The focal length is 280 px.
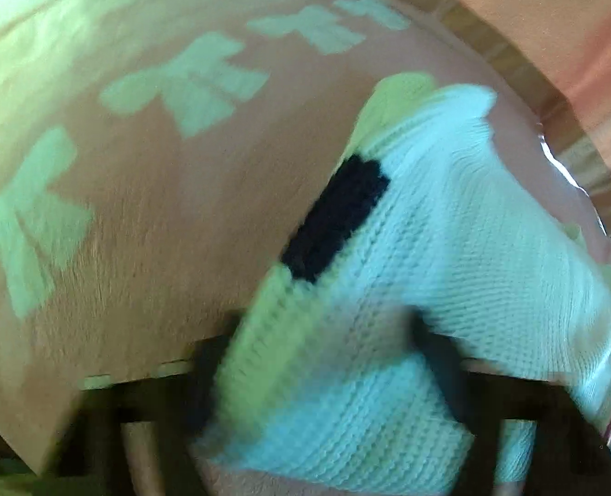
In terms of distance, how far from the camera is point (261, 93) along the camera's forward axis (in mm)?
164

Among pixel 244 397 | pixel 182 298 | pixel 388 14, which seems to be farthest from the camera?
pixel 388 14

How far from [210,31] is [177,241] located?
0.190 m

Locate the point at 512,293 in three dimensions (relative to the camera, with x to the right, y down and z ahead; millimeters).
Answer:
(126, 29, 137)

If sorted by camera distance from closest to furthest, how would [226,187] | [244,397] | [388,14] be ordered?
[244,397]
[226,187]
[388,14]

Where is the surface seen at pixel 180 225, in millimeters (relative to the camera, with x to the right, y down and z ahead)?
(-59, -10, 123)

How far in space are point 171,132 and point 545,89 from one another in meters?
0.488

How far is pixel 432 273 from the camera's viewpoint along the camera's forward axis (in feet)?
0.413

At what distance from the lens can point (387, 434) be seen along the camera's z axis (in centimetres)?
9.3

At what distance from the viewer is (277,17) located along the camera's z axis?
0.208 meters

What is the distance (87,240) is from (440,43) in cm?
44.7

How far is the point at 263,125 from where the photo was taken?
155 millimetres

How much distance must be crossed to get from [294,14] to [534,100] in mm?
379

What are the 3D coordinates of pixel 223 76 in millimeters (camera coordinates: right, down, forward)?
(-58, -116, 162)

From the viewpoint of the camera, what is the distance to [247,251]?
12.8 cm

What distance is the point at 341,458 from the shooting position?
8.7 cm

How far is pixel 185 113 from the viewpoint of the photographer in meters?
0.144

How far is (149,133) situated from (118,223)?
0.056 m

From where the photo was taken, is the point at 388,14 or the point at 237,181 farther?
the point at 388,14

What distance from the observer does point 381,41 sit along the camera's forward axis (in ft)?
0.796

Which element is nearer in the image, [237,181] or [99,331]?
[99,331]

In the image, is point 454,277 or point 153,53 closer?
point 454,277

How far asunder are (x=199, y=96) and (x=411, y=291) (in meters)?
0.166
